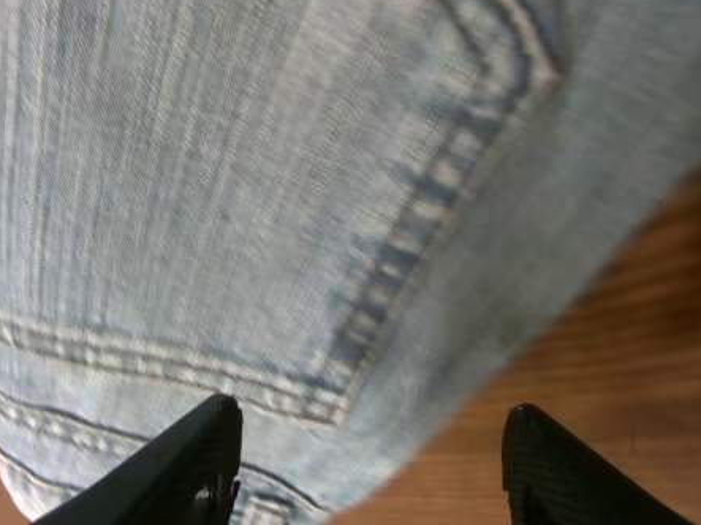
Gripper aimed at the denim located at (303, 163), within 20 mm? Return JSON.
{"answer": false}

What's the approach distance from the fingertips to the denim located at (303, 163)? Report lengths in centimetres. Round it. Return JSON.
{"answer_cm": 6}

